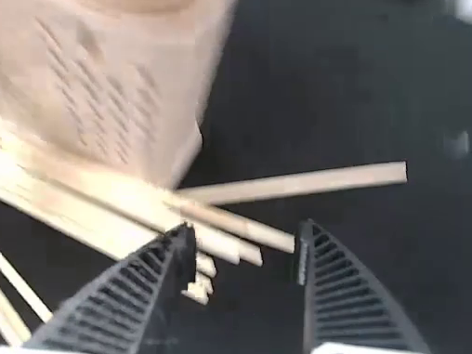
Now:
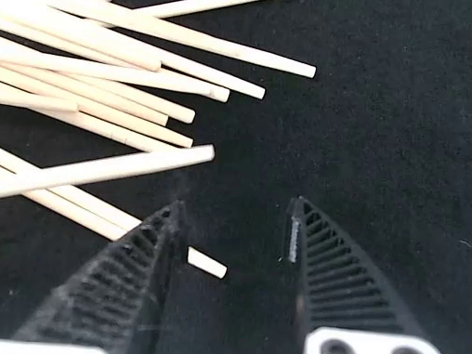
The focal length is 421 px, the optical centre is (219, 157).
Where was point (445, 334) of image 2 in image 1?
out of view
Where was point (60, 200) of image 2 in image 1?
hidden
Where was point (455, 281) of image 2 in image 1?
out of view
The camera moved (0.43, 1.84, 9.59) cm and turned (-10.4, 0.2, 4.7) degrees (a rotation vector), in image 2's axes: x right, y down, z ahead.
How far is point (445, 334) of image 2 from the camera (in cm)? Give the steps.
In image 1: out of view, so can't triangulate
Depth ≈ 16.7 cm
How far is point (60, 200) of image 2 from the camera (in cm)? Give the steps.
In image 1: hidden, so can't triangulate
Depth ≈ 15.6 cm
